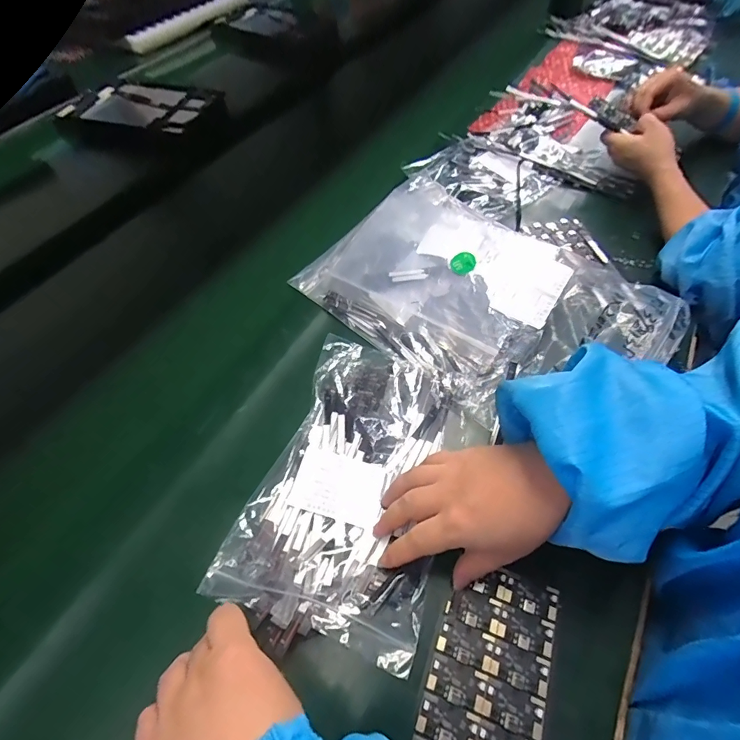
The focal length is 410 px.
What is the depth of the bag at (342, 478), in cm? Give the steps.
Opposite edges: (420, 371), (279, 655)
True span ≈ 25.5 cm
Apparent span = √((420 - 279)² + (655 - 371)²) = 317 px
Depth = focal length × true span / apparent span = 410 × 25.5 / 317 = 33.0 cm
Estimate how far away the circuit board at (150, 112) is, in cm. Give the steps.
Opposite edges: (63, 107), (222, 116)
True span ≈ 28.0 cm
Apparent span = √((222 - 63)² + (116 - 107)²) = 159 px
Depth = focal length × true span / apparent span = 410 × 28.0 / 159 = 72.2 cm
